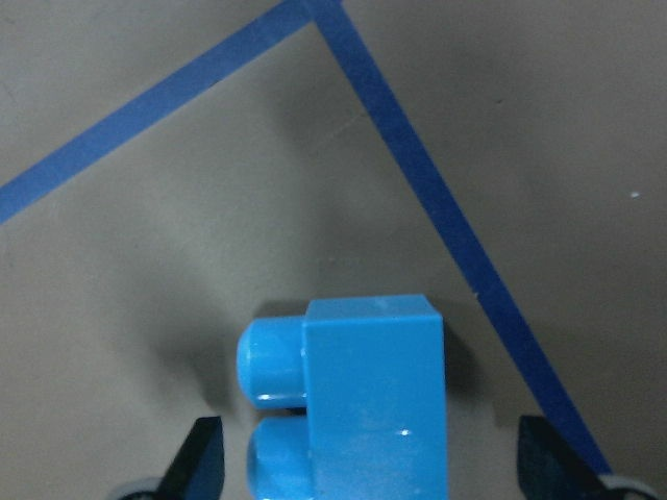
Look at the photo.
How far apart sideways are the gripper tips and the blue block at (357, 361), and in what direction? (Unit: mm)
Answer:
left: 6
